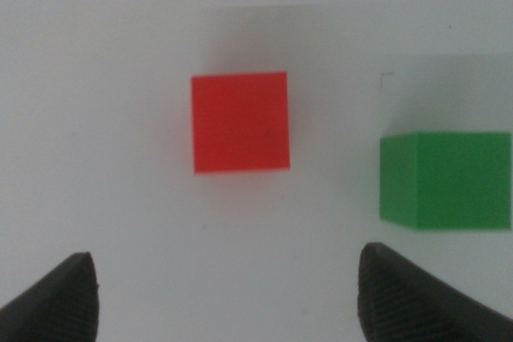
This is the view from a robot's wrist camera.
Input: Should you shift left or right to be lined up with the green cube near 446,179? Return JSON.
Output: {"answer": "right"}
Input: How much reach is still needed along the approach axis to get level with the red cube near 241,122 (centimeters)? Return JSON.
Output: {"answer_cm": 11.3}
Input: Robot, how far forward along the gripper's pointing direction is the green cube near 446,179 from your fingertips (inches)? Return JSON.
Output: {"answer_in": 4.0}
